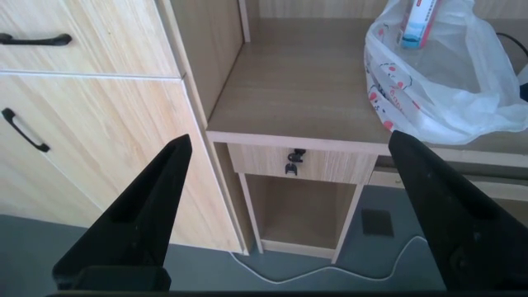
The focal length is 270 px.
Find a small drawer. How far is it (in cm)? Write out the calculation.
Position in the image: (327, 166)
Opposite edges: (231, 158), (372, 170)
Size in pixels = sqrt((372 - 231)^2 + (170 - 158)^2) = 142 px
Actual size ≈ 25.7 cm
Depth = focal length * actual size / size in pixels = 270 * 25.7 / 142 = 48.9 cm
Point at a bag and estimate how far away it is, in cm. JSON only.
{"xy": [442, 87], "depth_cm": 33.5}
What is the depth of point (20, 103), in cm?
48.7
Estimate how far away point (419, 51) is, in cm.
51.0
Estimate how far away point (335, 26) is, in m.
0.653
